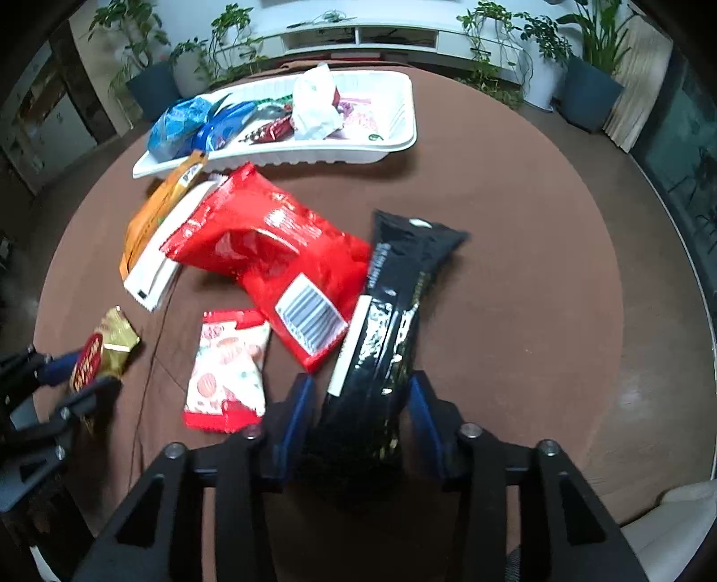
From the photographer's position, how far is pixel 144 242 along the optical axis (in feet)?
0.52

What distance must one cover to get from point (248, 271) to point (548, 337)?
0.17 meters

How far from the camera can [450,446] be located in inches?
2.72

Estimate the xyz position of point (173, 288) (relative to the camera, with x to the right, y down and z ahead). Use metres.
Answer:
(-0.126, -0.014, 0.157)

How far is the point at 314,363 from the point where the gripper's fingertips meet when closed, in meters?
0.03

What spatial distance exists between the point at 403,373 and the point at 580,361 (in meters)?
0.12

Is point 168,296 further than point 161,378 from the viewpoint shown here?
Yes

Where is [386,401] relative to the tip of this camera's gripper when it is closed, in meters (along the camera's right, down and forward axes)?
(0.009, -0.002, -0.030)

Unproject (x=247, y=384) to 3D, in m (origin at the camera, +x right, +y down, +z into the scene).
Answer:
(-0.048, 0.033, 0.110)

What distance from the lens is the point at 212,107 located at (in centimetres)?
19.6

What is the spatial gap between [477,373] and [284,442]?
3.80 inches

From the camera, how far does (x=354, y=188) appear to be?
0.18m

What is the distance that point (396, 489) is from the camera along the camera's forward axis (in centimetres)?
10.5

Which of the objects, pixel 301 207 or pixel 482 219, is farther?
pixel 482 219

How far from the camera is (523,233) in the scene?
0.16m

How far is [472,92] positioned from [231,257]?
1.202ft

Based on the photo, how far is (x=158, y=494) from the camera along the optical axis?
0.154 feet

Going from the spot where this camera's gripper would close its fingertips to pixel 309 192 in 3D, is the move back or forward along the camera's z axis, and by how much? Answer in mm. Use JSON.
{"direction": "forward", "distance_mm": 52}

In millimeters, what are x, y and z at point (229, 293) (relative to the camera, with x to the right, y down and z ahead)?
(-77, -10, 151)

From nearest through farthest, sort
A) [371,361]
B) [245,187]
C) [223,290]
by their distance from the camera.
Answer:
[371,361]
[245,187]
[223,290]

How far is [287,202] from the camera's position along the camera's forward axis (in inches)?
4.96

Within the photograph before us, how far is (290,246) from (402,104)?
0.18m

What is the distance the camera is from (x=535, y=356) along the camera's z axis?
0.12 metres

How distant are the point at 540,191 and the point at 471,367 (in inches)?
6.52

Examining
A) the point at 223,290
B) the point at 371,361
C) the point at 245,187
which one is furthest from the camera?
the point at 223,290

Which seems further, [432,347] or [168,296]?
[168,296]

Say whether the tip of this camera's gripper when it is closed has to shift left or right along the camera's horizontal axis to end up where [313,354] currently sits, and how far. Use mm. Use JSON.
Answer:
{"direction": "left", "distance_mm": 22}
